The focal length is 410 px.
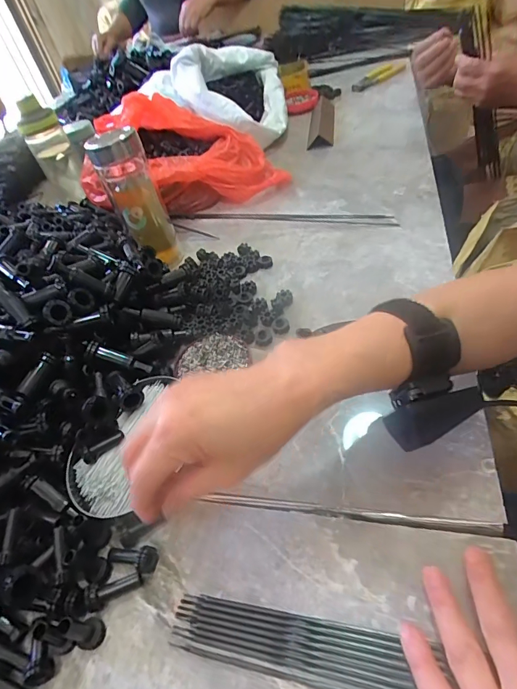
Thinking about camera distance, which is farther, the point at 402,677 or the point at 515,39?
the point at 515,39

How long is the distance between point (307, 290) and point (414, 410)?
251 millimetres

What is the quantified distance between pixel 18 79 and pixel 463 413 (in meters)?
2.761

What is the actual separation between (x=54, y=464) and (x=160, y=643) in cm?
16.6

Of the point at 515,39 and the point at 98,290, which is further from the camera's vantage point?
the point at 515,39

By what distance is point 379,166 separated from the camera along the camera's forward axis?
0.680m

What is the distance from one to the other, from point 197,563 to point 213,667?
0.064 metres

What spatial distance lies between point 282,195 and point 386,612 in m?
0.585

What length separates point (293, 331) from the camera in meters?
0.453

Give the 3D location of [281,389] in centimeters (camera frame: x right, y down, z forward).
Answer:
(1.4, 2.8, 25.1)

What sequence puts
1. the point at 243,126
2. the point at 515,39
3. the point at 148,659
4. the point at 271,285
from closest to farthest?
the point at 148,659, the point at 271,285, the point at 243,126, the point at 515,39

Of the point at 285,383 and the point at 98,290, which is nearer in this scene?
the point at 285,383

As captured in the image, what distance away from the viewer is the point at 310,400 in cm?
25.3

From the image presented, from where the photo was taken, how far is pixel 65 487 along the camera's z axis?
13.57 inches

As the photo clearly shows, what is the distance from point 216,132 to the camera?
0.738 metres

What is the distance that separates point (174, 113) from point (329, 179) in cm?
32.4

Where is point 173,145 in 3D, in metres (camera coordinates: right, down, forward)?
(-0.157, -0.369, 0.749)

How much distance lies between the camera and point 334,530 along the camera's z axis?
30.1 cm

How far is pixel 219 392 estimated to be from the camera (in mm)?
250

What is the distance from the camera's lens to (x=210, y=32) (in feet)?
4.405

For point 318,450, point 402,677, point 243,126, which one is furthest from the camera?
point 243,126

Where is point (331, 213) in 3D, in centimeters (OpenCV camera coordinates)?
(10.7, -19.2, 59.4)

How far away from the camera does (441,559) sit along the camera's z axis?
27.6 cm
